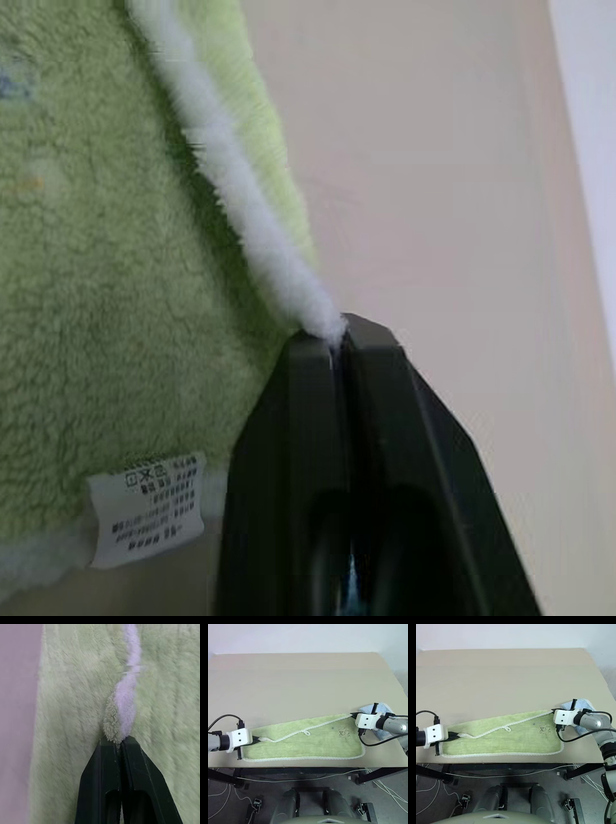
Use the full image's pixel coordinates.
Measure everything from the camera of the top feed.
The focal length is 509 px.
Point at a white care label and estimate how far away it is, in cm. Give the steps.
Pixel: (145, 509)
Endpoints: (136, 467), (157, 553)
Apparent span = sqrt((157 - 136)^2 + (553 - 467)^2) = 89 px
True span ≈ 1.6 cm
Depth = focal length * true span / apparent span = 509 * 1.6 / 89 = 9.2 cm
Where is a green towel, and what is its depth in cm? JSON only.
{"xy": [251, 219], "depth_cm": 9.5}
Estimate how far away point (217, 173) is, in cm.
9.7
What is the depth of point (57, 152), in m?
0.085
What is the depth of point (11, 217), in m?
0.079
